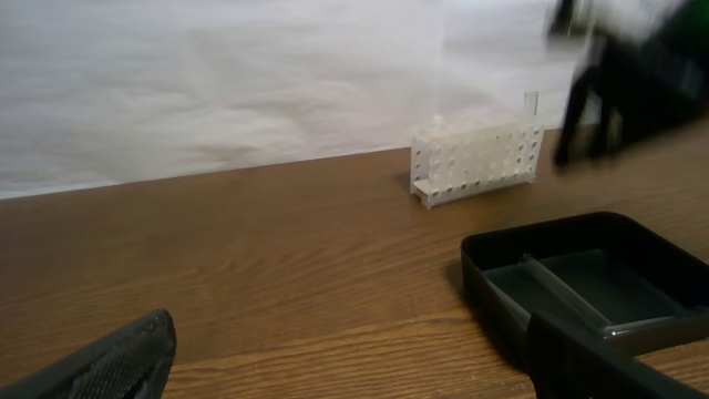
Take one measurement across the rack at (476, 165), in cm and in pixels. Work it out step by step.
Real span ≈ 18.5 cm
Edges: (411, 168), (542, 134)
Span in the image = √((542 - 411)² + (168 - 134)²) = 135 px
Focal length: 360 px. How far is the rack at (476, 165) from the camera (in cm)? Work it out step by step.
Depth = focal length × real span / span in the image = 360 × 18.5 / 135 = 49.3 cm
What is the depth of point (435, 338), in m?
0.302
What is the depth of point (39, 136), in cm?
54.7
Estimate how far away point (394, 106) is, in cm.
62.2
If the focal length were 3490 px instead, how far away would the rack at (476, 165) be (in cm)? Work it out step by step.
Depth = focal length × real span / span in the image = 3490 × 18.5 / 135 = 478.3 cm
